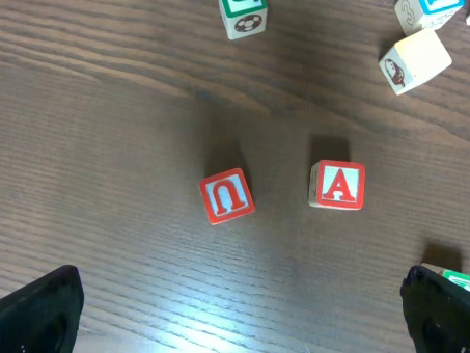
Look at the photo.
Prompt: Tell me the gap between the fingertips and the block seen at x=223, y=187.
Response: 12.4 centimeters

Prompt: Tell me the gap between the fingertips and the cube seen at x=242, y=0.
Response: 20.6 centimeters

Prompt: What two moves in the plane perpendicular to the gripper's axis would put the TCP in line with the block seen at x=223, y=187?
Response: 0.9 centimeters to the left, 3.6 centimeters down

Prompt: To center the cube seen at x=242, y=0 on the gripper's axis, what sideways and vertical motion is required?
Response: 0.3 centimeters to the right, 7.3 centimeters up

